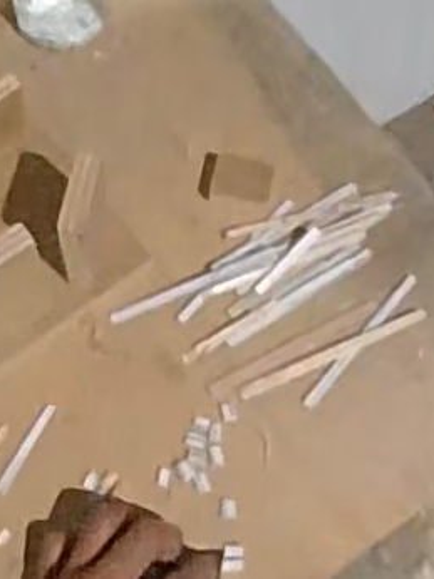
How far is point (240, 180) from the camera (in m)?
0.608
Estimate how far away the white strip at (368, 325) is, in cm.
59.1
